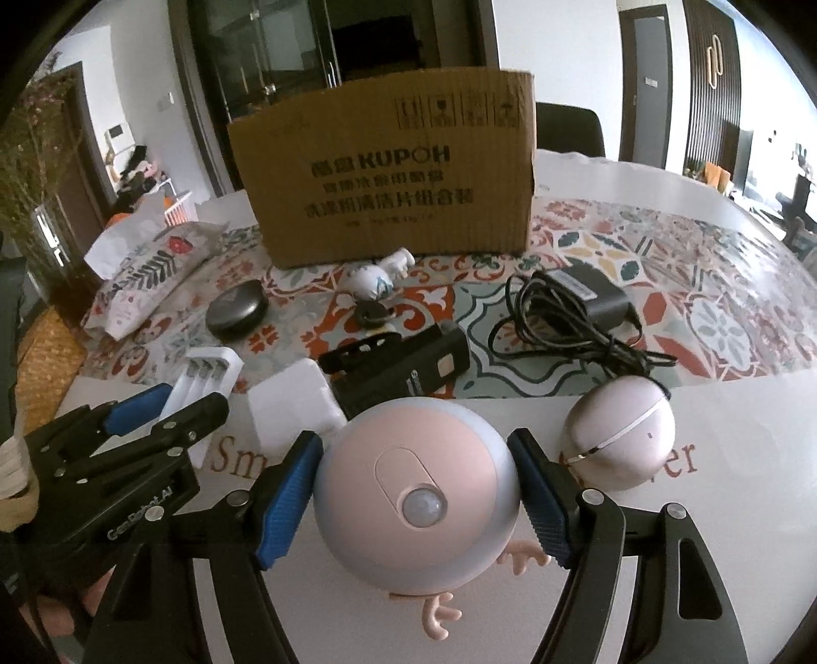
**If the small white figurine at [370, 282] were slid to the cardboard box at [421, 162], which way would it move in the image, down or up?
A. down B. up**
B

**Is the 4.8 cm finger gap wide enough to fit the small white figurine?
A. No B. Yes**
B

